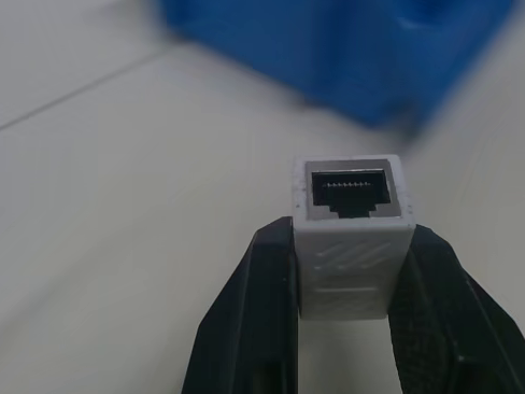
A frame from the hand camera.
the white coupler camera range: 73 mm
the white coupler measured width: 20 mm
